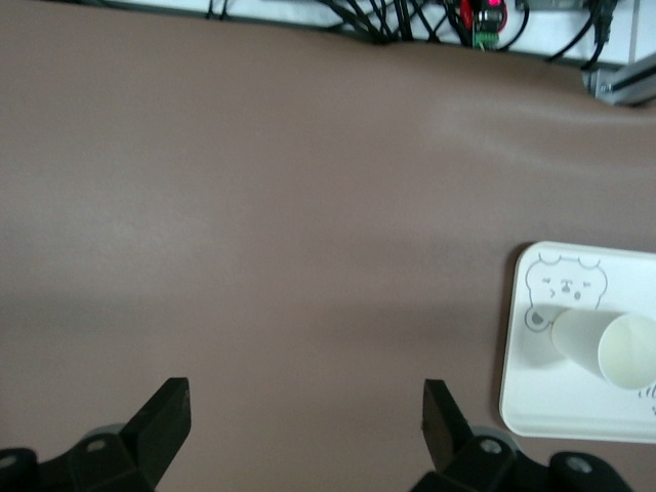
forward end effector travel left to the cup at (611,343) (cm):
20.8
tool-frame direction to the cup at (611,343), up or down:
down
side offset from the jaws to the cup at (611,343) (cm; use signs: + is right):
+27.7
